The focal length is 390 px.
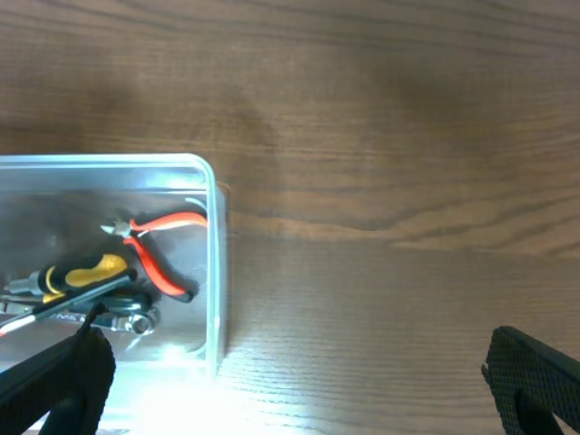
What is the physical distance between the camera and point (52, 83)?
390mm

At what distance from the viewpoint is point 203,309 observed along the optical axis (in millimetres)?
364

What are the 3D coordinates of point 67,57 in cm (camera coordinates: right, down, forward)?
(-22.3, -16.0, 39.2)

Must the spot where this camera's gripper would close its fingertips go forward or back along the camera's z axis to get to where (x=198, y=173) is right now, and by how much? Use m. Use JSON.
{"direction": "forward", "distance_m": 0.190}

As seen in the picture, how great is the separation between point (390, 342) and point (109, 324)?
0.256 metres

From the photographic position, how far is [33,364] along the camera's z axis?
0.073m

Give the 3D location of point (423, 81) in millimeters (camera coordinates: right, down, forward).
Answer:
(128, -131, 373)

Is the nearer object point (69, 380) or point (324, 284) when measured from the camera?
point (69, 380)

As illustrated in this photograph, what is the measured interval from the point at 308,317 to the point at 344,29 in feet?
0.913

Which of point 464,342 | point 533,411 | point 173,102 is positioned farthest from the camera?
point 173,102

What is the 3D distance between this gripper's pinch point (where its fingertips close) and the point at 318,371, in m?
0.281

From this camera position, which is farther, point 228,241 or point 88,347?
point 228,241

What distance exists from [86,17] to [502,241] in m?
0.460

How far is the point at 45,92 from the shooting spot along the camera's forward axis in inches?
15.33

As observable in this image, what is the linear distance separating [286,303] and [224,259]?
0.072 m

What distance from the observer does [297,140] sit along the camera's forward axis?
0.374m

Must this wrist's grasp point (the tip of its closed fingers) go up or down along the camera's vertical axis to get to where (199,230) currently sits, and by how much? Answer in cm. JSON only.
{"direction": "up", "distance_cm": 2.3}

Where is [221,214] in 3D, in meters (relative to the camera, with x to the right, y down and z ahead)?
(-0.064, -0.003, 0.370)

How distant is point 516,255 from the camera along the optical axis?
0.355 metres

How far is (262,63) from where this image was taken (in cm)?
38.2

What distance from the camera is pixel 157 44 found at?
388 millimetres

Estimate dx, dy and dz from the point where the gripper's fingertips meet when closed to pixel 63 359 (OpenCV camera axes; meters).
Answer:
(-0.046, -0.007, -0.018)

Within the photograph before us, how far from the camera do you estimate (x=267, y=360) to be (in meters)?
0.357

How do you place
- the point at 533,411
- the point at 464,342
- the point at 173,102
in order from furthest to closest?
the point at 173,102
the point at 464,342
the point at 533,411

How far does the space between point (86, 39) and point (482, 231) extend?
0.429 meters

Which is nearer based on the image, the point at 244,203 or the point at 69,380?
the point at 69,380

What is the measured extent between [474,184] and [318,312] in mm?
188
